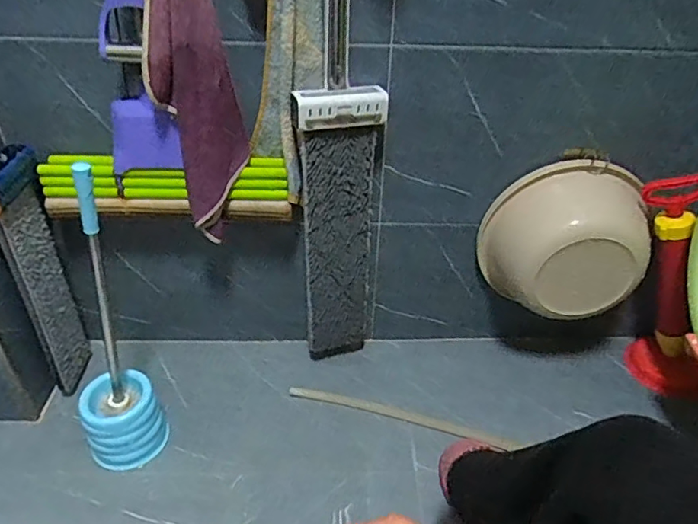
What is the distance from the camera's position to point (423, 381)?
1.028 metres

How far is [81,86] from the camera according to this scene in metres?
0.790

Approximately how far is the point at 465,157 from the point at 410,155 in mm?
96

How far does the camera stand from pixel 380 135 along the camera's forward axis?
813mm

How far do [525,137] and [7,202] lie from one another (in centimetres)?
79.1

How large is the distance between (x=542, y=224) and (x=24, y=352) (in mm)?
876

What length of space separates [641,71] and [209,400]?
0.908 metres

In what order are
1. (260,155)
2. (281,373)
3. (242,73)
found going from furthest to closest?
(281,373)
(260,155)
(242,73)

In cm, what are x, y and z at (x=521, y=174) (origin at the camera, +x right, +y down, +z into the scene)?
(29.2, -14.9, 90.8)

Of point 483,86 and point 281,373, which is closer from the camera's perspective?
point 483,86

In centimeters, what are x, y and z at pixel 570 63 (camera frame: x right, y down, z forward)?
(33.5, -30.1, 81.4)

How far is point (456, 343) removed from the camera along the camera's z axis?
3.667 ft

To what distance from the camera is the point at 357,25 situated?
741 millimetres

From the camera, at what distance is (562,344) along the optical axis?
3.630 feet

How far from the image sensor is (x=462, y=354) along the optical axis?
1.103 metres

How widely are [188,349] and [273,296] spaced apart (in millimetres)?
209

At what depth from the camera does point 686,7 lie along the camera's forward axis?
2.766 feet

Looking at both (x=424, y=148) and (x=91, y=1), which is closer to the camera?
(x=91, y=1)

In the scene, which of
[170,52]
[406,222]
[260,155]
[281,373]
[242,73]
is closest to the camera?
[170,52]

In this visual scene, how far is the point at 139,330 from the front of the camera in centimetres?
106.8

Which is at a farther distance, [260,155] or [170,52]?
[260,155]

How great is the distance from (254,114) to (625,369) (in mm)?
855

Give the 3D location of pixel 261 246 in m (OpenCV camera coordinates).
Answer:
(-0.154, -0.028, 0.950)
